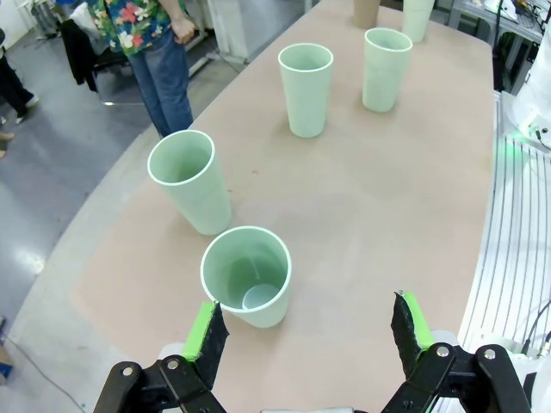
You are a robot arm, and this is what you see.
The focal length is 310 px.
1. Based on this photo, what's the distance between the point at (232, 167) and the point at (512, 344)?
Options: 23.3 cm | 39.6 cm | 67.2 cm
67.2 cm
2. Report the depth value at the point at (232, 167).
Options: 27.4 cm | 114.3 cm | 55.9 cm | 233.6 cm
55.9 cm
3. Judging from the image, how far is the point at (188, 226) from the point at (30, 322)?
Options: 317.7 cm | 45.0 cm | 86.3 cm | 165.6 cm
165.6 cm
